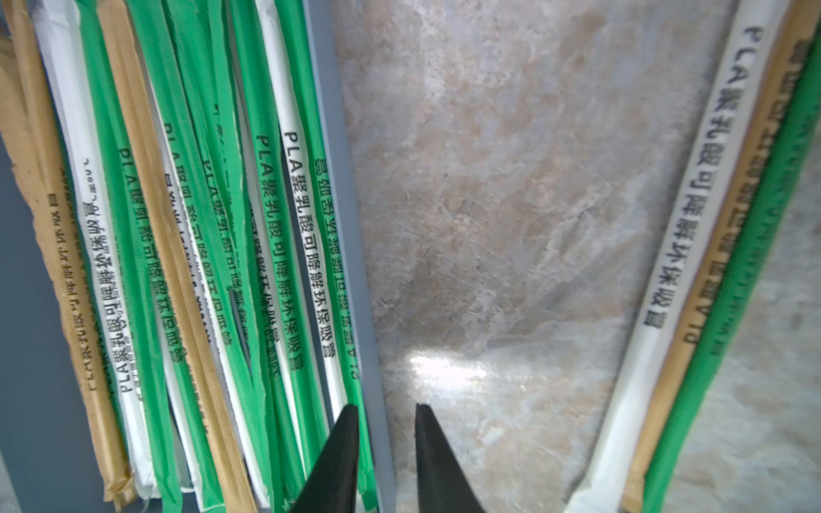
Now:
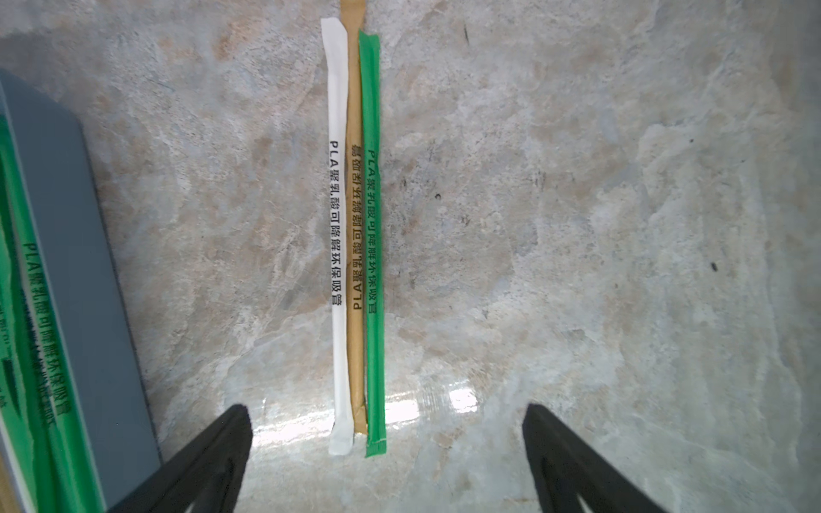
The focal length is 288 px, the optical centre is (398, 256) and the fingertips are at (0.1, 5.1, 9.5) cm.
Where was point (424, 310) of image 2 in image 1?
[800, 369]
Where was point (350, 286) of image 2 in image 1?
[691, 304]
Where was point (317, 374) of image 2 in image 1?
[571, 410]
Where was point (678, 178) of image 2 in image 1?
out of view
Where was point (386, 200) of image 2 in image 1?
[809, 165]
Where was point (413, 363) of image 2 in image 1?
[742, 441]
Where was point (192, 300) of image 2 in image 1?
[413, 265]
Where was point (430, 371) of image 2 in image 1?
[771, 462]
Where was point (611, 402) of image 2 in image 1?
out of view
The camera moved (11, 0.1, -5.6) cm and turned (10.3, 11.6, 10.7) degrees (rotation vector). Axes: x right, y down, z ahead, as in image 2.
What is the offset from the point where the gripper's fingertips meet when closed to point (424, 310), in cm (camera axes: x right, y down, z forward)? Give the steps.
Same point in image 1: (800, 369)
Lens distortion: small
Without the rotation = (800, 369) rotated by (-10.3, -11.6, -10.7) degrees = (695, 338)
Shift in x = 695 - 424 = 271 px
Pixels from centre = 695 - 398 = 297 px
Depth = (focal length × move right - pixels from centre × move ahead) / shift = (288 × 11 - 297 × (-5.6)) / 271 = (3168 - (-1663.2)) / 271 = 4831.2 / 271 = 17.8 cm
Right of the camera ≈ 1.6 cm
Down from the camera ≈ 3.1 cm
From the fingertips = (right, down, depth) - fingertips = (1.6, 3.1, 17.8) - (0.1, 5.1, 9.5) = (1.5, -2.0, 8.3) cm
Between the fingers? no
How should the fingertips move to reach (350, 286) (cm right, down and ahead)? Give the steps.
Same point in image 1: (691, 304)
Lens distortion: small
Without the rotation = (691, 304) rotated by (-10.3, -11.6, -10.7) degrees = (605, 303)
Shift in x = 605 - 350 = 255 px
Pixels from centre = 605 - 398 = 207 px
Depth = (focal length × move right - pixels from centre × move ahead) / shift = (288 × 11 - 207 × (-5.6)) / 255 = (3168 - (-1159.2)) / 255 = 4327.2 / 255 = 17.0 cm
Right of the camera ≈ -2.8 cm
Down from the camera ≈ 1.6 cm
From the fingertips = (right, down, depth) - fingertips = (-2.8, 1.6, 17.0) - (0.1, 5.1, 9.5) = (-2.9, -3.5, 7.5) cm
Between the fingers? no
